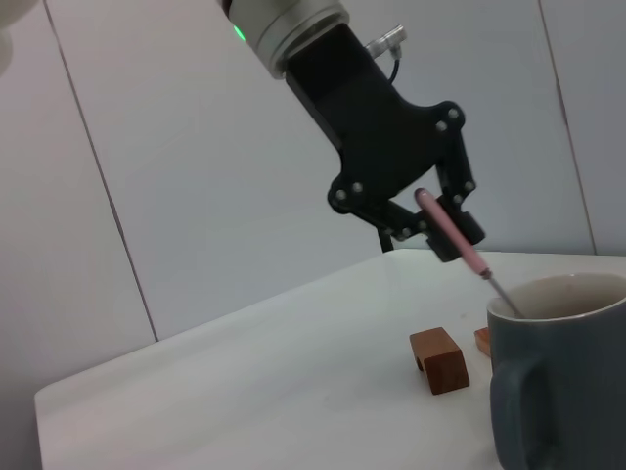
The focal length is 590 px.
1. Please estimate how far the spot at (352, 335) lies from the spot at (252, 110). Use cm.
Roughly 41.8 centimeters in a straight line.
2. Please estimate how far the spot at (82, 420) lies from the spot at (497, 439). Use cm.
Roughly 46.2 centimeters in a straight line.
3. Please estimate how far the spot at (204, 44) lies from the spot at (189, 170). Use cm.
Roughly 18.4 centimeters in a straight line.
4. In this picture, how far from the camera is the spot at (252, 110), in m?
I'd say 0.898 meters.
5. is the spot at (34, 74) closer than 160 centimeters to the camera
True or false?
true
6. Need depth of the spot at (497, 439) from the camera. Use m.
Somewhere near 0.293 meters.
